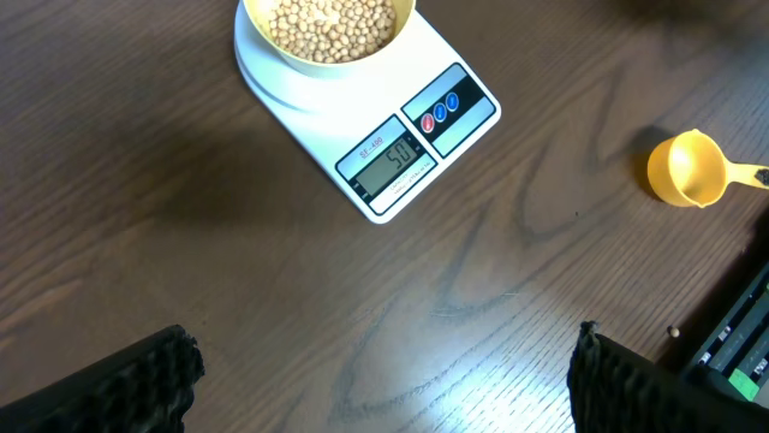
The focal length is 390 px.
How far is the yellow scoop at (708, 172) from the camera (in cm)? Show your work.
Physical size: about 6.3 cm
Edge pixels: (696, 130), (716, 200)
Size in the image = sqrt((716 - 696)^2 + (200 - 130)^2) = 73 px
Depth = focal length * physical size / size in the image = 390 * 6.3 / 73 = 33.7 cm
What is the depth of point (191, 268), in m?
0.31
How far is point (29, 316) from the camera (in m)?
0.30
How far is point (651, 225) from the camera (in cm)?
35.3
